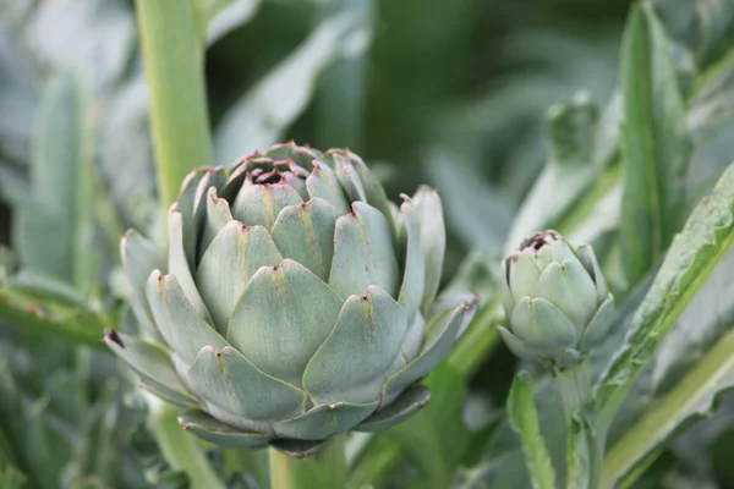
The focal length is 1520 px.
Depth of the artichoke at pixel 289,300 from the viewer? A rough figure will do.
46 cm.
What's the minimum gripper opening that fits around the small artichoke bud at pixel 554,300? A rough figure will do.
Around 3 cm, I'd say.
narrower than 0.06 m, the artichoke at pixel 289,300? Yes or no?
No
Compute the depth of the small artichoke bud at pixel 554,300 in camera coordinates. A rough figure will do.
It's about 48 cm away.
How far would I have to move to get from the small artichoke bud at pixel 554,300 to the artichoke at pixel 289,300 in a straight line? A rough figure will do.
I get 9 cm.
